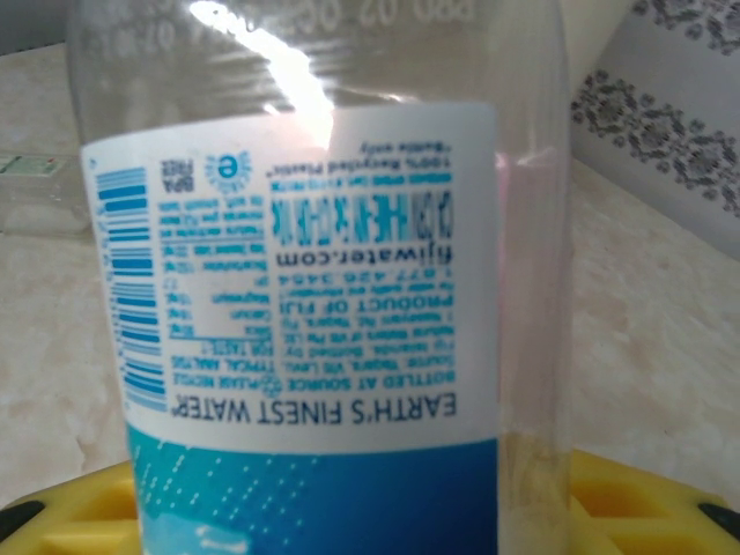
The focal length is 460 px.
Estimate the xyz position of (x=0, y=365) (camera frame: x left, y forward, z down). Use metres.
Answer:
(0.273, 0.332, 0.062)

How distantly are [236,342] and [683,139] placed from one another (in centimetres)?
61.6

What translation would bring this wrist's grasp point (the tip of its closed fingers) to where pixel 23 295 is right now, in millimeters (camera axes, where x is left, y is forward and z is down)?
(285, 276, -25)

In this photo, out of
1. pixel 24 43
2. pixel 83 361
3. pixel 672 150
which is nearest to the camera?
pixel 83 361

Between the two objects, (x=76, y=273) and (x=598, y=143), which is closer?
(x=76, y=273)

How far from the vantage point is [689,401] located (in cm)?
39.7

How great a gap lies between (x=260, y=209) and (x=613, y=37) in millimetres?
607

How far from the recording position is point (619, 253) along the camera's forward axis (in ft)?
1.64

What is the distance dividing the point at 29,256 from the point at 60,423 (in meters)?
0.17

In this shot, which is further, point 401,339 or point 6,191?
point 6,191

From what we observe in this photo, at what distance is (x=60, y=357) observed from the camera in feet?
1.12

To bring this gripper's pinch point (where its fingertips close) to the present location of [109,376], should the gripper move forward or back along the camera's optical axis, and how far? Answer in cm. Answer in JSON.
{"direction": "forward", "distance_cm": 24.6}

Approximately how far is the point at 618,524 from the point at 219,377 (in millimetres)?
53

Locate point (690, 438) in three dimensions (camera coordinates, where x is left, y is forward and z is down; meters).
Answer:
(-0.268, 0.376, 0.131)

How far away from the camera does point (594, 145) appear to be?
0.58m

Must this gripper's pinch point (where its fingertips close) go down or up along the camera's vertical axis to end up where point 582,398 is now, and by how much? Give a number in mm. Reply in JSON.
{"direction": "down", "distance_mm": 63}

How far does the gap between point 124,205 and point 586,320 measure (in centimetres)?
45.2

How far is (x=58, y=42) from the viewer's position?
655mm

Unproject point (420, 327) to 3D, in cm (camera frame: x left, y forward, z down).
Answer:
(-0.6, 5.2, 0.5)

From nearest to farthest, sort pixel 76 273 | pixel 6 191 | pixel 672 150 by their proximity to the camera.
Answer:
pixel 76 273 → pixel 6 191 → pixel 672 150

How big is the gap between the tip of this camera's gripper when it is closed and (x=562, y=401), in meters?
0.29

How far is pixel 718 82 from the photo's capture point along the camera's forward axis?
46.6cm

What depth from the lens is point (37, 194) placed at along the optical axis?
428 millimetres

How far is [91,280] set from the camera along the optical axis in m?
0.39

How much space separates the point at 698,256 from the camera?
515 mm

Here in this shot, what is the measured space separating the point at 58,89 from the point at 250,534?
658 millimetres

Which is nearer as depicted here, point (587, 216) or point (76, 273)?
point (76, 273)
